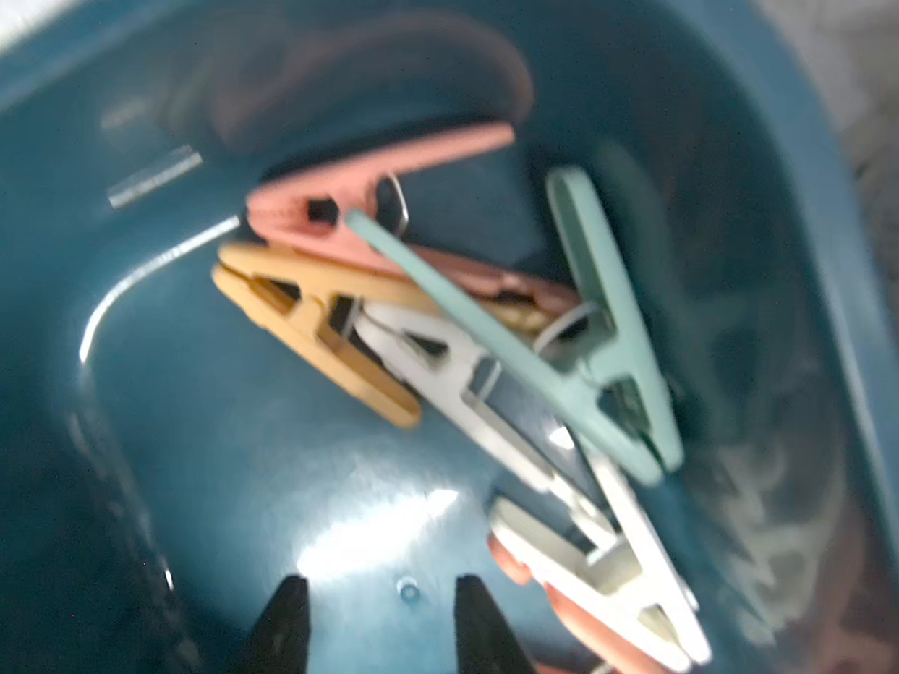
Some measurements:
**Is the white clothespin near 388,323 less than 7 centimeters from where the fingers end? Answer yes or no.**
Yes

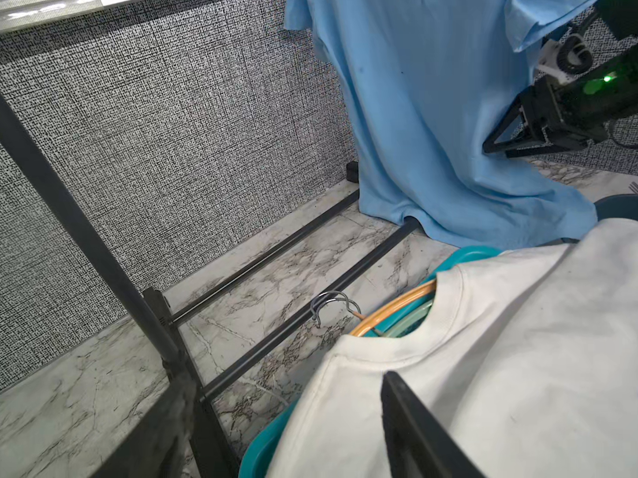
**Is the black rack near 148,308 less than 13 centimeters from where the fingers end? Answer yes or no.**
No

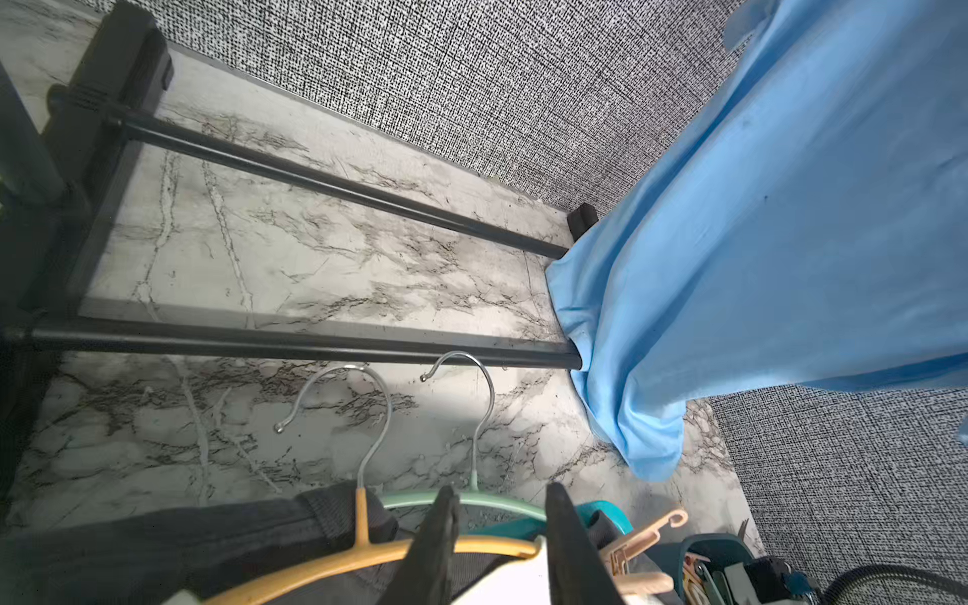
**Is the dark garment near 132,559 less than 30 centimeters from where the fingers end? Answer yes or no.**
Yes

